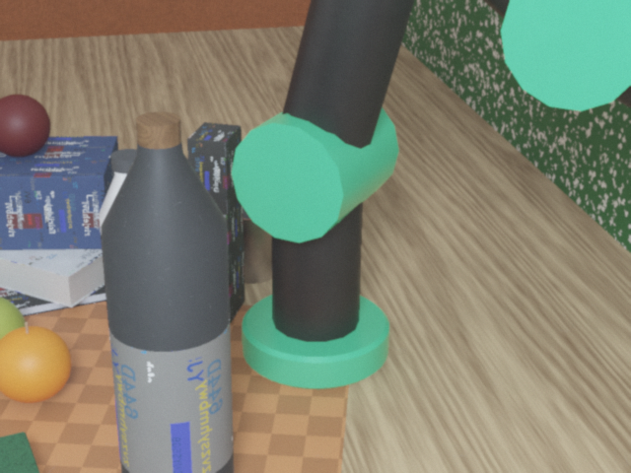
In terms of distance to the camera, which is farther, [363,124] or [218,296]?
[363,124]

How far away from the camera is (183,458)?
0.796m

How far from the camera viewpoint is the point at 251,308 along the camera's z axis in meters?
1.055

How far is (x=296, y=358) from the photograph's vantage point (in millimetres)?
978

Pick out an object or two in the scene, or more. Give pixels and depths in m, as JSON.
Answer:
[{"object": "ball", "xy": [23, 125], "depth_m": 1.115}]

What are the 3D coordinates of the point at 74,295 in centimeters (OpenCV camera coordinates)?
(-24.7, 6.0, 110.7)

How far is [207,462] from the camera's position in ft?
2.652

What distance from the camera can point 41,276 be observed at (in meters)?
1.109

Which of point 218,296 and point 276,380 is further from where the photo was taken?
point 276,380

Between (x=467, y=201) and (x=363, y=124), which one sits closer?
(x=363, y=124)

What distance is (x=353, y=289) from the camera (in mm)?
998

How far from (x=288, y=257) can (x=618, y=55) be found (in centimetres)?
34.4

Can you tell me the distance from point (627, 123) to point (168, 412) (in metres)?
0.697

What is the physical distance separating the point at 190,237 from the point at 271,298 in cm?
35.5

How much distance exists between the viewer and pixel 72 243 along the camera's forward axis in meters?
1.141

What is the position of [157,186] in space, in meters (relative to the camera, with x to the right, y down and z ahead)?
(-0.106, -0.033, 0.724)

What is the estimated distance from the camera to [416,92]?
5.872 ft

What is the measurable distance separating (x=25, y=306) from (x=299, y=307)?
305mm
